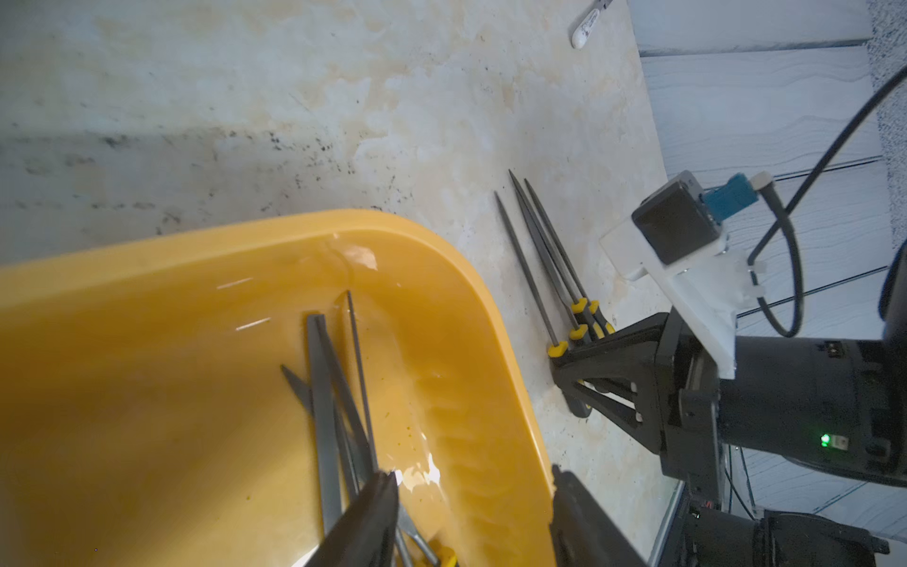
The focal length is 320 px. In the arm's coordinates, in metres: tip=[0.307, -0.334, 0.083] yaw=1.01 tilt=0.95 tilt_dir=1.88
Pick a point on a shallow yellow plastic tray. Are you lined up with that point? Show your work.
Shallow yellow plastic tray: at (158, 465)
Spot straight below the gripper: (374, 441)
Offset right in the picture ≈ -0.068 m
Offset up in the picture ≈ 0.003 m
Picture right, in the arm's axes = (cos(yaw), sin(yaw)) = (cos(1.01), sin(1.01)) = (0.532, 0.847)
Picture up, in the arm's axes = (-sin(yaw), cos(yaw)) = (-0.847, 0.532)
Move = offset right · picture right + offset up · picture up = -0.068 · (0.532, 0.847) + 0.003 · (-0.847, 0.532) = (-0.039, -0.056) m
Goal = tip + move = (0.307, -0.334) + (-0.039, -0.056) = (0.268, -0.390) m
Length of the move = √((-0.039)² + (-0.056)²) = 0.068 m
Lined up (within 0.02 m)? 0.068 ≥ 0.02, so no
